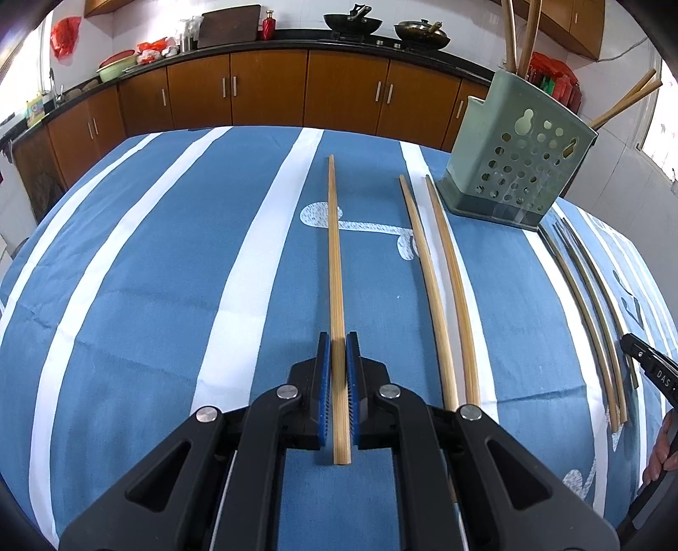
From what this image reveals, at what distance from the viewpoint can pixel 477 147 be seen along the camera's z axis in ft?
0.577

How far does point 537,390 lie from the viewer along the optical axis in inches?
4.70

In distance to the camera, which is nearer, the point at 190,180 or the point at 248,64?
the point at 190,180

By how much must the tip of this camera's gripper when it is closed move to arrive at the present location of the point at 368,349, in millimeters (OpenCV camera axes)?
(16, 3, 1)

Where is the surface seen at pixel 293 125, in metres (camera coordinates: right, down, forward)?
(-0.226, -0.764, 1.165)

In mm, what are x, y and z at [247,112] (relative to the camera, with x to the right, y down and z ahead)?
(-459, -824, 1086)

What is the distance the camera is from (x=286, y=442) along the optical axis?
0.065 meters

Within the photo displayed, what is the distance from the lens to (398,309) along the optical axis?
0.489 feet

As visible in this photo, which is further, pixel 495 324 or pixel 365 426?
pixel 495 324

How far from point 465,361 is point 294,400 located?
0.334 feet

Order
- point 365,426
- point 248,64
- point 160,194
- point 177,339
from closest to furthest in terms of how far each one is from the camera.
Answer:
1. point 365,426
2. point 177,339
3. point 160,194
4. point 248,64

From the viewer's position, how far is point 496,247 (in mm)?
202

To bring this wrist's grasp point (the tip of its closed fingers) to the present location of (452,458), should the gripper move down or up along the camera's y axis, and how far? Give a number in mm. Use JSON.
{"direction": "down", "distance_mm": 20}

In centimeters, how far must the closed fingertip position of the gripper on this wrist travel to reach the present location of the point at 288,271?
5.5

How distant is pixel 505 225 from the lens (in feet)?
0.754

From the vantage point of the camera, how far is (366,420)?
0.071 metres

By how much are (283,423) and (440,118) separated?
146.0 cm

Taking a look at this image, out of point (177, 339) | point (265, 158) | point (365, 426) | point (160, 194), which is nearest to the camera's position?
point (365, 426)

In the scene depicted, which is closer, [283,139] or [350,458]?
[350,458]

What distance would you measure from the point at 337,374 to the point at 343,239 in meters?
0.096

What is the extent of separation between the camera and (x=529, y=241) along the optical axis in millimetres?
221

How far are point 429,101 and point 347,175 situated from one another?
3.950ft

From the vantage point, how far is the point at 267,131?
29.4 centimetres

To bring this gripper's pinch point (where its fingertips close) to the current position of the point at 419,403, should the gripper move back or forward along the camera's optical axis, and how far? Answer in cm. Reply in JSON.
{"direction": "back", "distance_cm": 5.9}

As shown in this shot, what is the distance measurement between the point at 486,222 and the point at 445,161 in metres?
0.123

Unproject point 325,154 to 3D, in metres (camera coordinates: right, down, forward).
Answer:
(-0.014, -0.132, 0.264)

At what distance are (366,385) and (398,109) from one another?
1.361 meters
